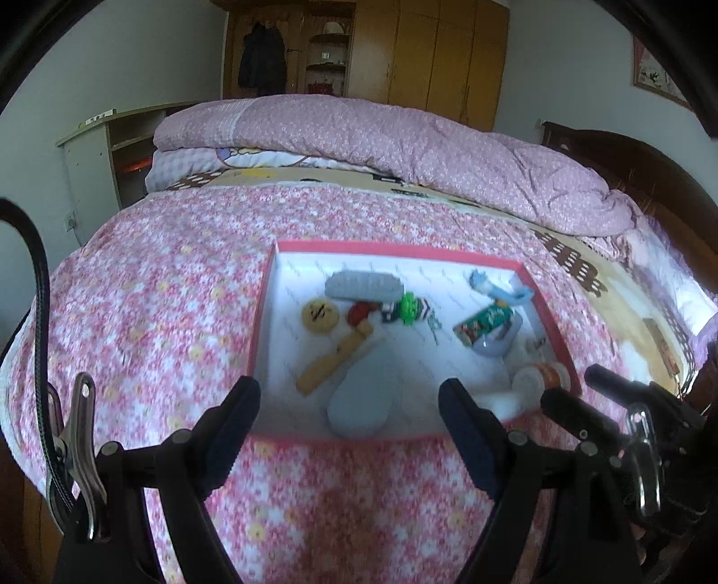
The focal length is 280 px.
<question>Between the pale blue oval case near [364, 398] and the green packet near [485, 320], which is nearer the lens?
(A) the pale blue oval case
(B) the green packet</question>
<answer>(A) the pale blue oval case</answer>
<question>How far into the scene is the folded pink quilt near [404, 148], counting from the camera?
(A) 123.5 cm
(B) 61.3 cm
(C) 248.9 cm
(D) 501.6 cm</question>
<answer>(B) 61.3 cm</answer>
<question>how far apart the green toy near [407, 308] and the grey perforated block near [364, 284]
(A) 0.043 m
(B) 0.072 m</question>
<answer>(A) 0.043 m</answer>
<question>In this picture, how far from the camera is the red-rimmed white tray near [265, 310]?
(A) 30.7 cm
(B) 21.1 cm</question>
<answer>(B) 21.1 cm</answer>
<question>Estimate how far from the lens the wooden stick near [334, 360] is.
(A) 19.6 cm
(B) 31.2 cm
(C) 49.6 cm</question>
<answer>(A) 19.6 cm</answer>
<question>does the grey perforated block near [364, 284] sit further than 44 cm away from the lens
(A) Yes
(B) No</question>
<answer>(B) No</answer>
